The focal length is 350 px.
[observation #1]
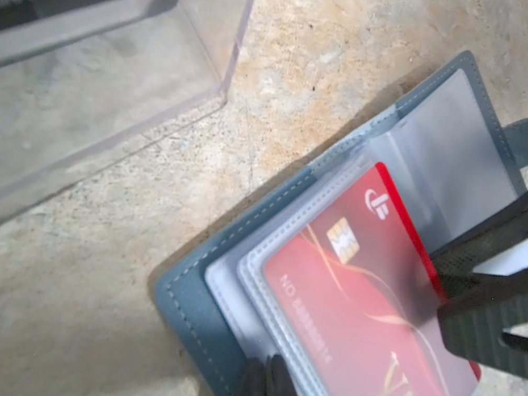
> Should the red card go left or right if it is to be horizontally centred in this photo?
left
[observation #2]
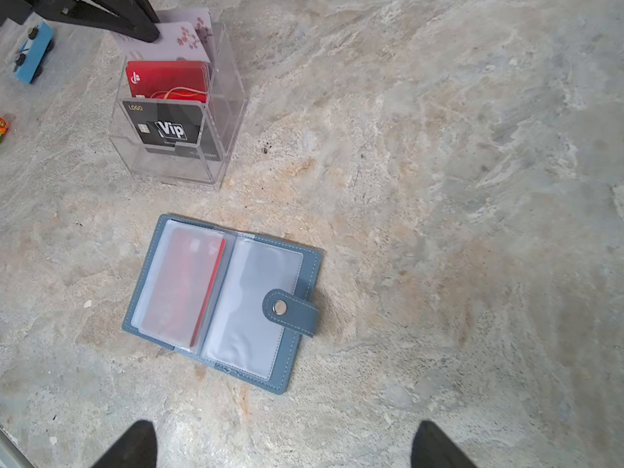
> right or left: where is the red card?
left
